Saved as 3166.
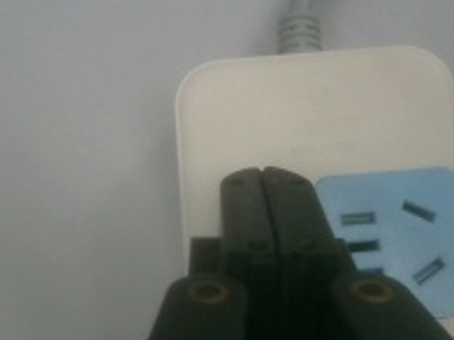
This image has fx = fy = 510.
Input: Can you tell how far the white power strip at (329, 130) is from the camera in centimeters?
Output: 12.5
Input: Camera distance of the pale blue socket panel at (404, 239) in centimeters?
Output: 11.7
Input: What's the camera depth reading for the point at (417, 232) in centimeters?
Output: 11.8
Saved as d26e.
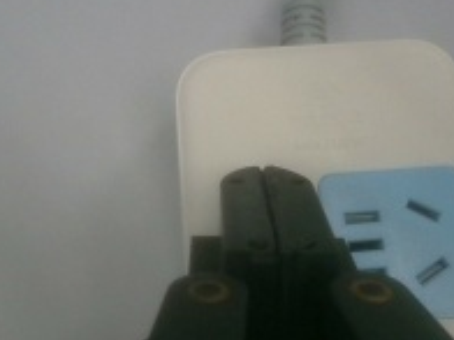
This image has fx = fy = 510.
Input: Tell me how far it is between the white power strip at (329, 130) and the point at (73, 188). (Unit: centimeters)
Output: 7.5
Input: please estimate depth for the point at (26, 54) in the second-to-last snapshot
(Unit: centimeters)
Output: 16.1
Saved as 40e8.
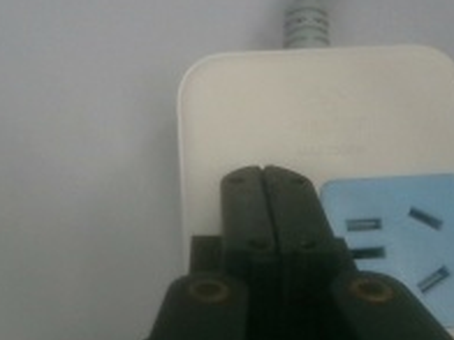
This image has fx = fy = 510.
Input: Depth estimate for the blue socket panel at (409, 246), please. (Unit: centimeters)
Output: 11.5
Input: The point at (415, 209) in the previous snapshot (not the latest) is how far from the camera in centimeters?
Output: 11.7
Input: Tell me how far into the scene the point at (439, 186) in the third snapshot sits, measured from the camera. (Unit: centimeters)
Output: 11.8
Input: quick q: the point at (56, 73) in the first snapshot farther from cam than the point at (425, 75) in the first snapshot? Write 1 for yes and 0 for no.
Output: 1
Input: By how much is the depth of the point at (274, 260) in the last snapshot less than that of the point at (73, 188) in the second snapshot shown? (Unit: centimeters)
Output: 6.9
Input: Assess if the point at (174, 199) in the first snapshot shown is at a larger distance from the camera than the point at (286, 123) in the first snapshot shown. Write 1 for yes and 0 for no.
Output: 1
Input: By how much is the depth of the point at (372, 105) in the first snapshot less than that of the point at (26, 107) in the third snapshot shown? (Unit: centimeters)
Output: 2.1
